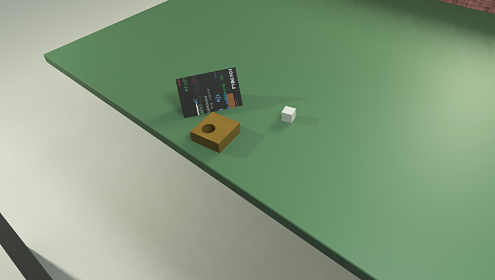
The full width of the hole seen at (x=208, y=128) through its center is 1.3 in.
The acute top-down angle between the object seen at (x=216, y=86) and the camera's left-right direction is 17°.
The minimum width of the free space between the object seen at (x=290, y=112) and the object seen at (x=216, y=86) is 4.5 in.
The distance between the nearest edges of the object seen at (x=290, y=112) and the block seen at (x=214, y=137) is 4.2 in.
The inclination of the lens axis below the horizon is 43°.
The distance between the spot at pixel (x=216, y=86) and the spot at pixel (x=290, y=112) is 7.8 in.
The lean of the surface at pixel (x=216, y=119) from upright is 90°.
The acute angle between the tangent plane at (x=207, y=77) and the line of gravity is 31°.
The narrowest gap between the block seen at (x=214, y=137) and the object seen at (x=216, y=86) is 1.4 in.
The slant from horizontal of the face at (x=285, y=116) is 89°.
